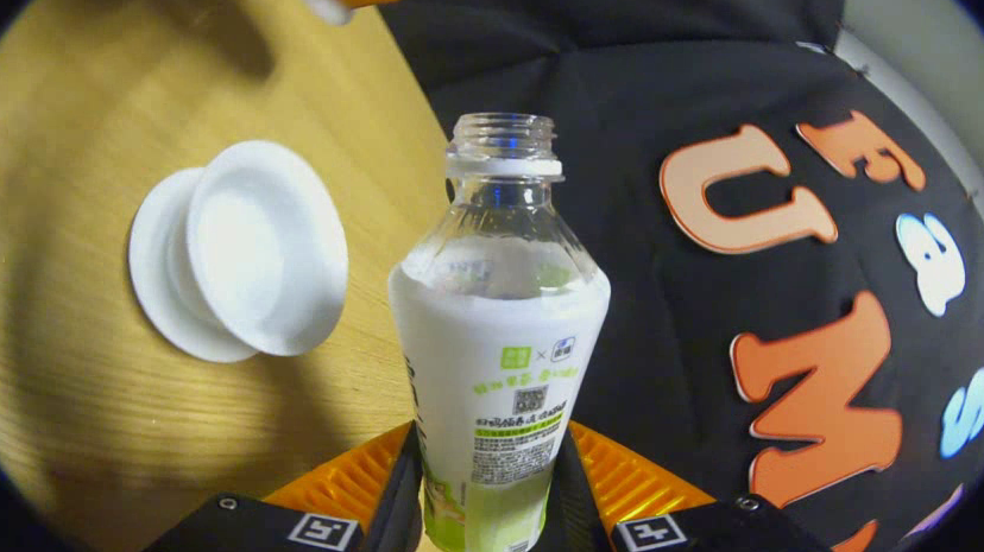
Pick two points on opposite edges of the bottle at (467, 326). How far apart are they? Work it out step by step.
Actual size ≈ 5.2 cm
Endpoints: (391, 304), (587, 363)
Apparent size = √((587 - 391)² + (363 - 304)²) = 205 px
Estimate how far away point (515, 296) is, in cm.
8.1
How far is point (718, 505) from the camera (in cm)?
6.4
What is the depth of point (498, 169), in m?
0.088
